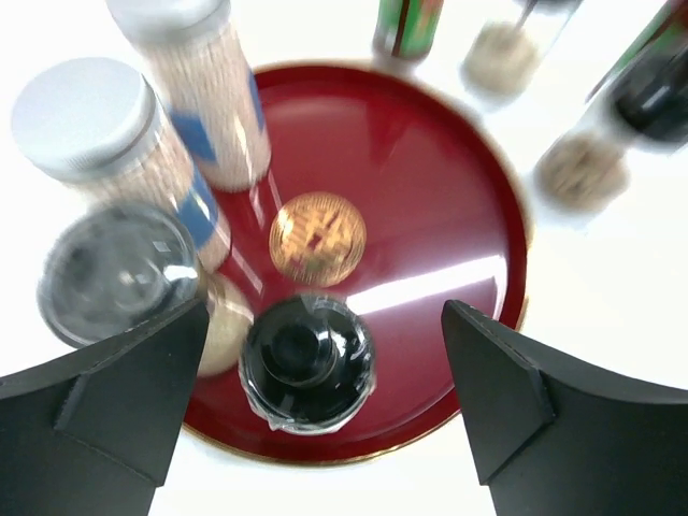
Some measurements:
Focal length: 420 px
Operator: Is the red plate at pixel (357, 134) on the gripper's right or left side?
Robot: Right
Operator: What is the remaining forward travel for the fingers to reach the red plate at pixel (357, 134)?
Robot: 21.8 centimetres
